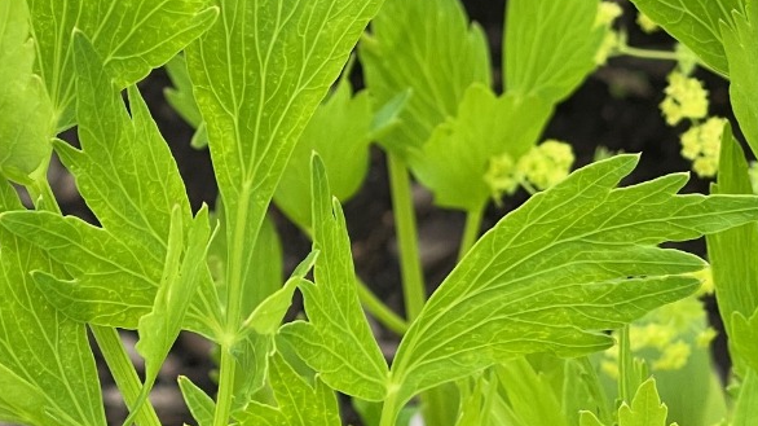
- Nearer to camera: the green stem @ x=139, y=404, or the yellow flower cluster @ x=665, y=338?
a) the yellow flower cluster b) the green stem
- b) the green stem
